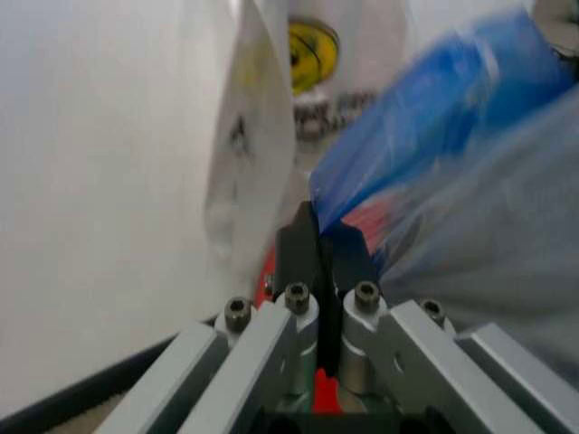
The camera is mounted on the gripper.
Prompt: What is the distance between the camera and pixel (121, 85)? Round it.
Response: Approximately 30 cm.

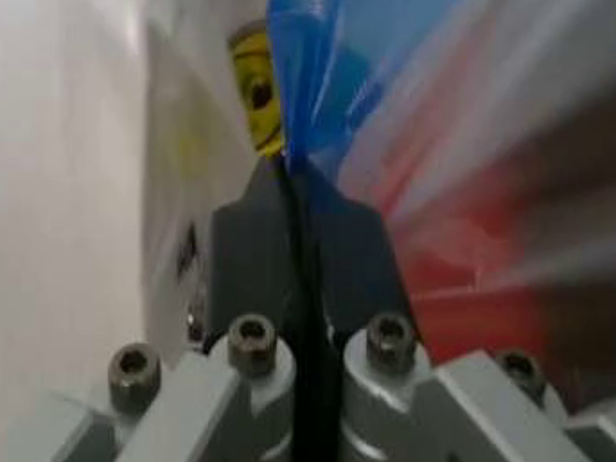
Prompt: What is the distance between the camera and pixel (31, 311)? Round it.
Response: Approximately 35 cm.

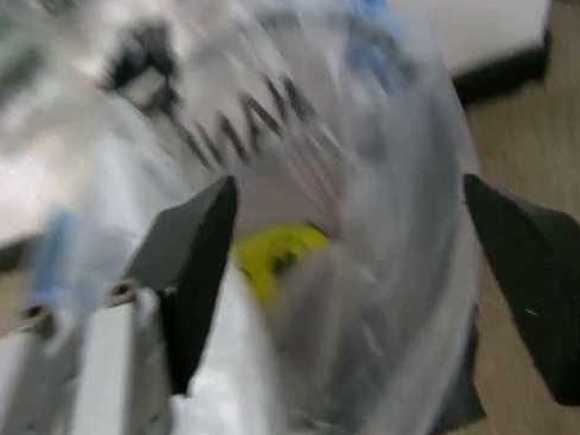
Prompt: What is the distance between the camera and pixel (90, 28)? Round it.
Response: Approximately 35 cm.

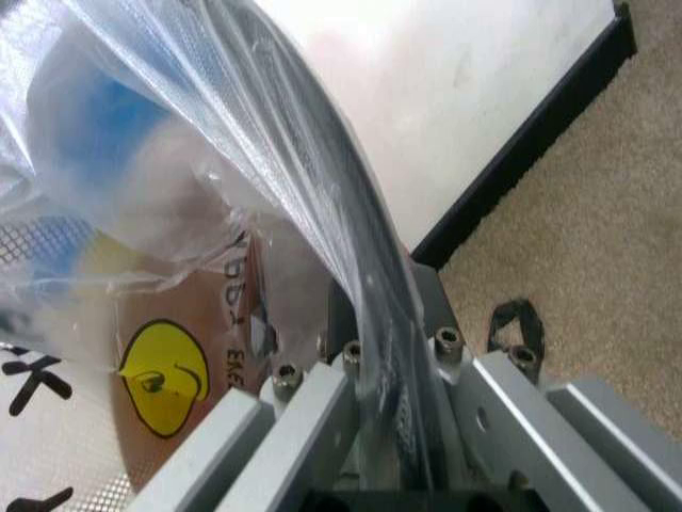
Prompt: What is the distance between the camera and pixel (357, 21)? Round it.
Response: Approximately 35 cm.

